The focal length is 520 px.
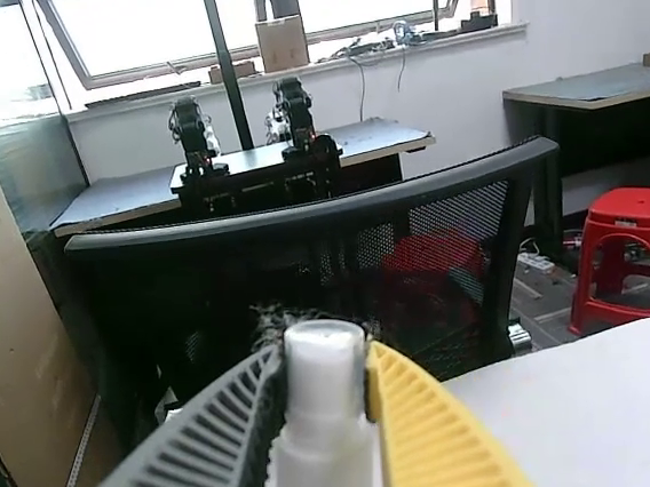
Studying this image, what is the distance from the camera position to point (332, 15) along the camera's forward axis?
2135mm

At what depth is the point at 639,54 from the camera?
2.34 m

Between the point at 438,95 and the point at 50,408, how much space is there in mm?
1818

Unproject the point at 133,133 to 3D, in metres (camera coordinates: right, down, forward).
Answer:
(-0.747, -0.430, 2.055)

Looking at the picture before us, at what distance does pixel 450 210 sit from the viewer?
54.0 centimetres

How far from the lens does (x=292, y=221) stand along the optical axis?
1.571 feet

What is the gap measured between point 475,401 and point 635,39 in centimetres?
248.7

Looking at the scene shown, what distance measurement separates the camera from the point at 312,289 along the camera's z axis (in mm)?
578

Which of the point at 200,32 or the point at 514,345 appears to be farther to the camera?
the point at 200,32

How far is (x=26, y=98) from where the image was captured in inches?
67.16

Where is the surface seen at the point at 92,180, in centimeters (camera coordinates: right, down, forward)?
(-92.7, -25.2, 210.0)

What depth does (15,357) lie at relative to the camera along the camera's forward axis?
1.17 m

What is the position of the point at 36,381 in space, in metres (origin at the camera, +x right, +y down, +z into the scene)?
(-0.675, 0.323, 1.223)

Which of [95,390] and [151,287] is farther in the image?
[95,390]

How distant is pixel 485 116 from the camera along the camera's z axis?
2283 millimetres

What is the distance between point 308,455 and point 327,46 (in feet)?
7.25

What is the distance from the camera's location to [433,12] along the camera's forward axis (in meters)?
2.21

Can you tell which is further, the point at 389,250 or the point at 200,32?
the point at 200,32

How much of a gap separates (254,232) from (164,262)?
0.10 m

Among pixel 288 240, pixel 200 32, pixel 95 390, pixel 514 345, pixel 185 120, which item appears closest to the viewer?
pixel 288 240

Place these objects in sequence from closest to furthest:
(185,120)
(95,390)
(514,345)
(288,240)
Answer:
(288,240), (514,345), (185,120), (95,390)

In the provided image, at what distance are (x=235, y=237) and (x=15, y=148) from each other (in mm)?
1347

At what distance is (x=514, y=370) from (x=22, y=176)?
151.0cm
